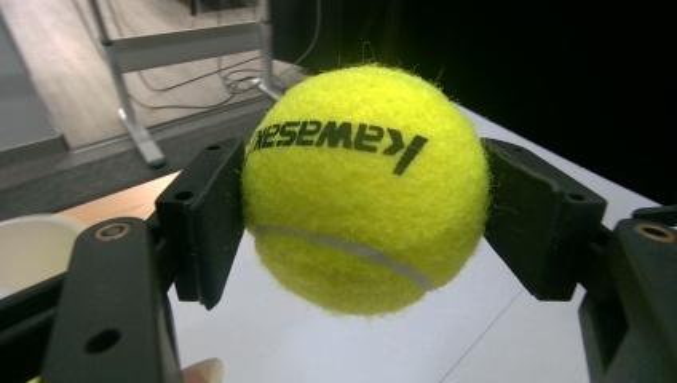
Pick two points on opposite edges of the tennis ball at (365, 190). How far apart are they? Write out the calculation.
Physical size: about 6.4 cm
Edge pixels: (243, 190), (487, 190)
Size in the image = 487 - 243 = 244 px
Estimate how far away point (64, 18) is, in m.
2.751
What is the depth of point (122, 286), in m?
0.058
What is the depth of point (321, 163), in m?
0.079
